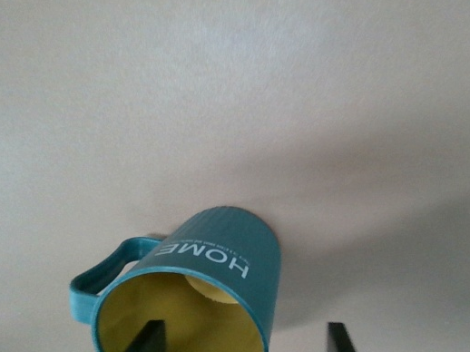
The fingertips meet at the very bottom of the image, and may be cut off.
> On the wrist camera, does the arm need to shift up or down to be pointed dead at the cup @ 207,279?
up
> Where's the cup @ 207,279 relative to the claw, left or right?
left
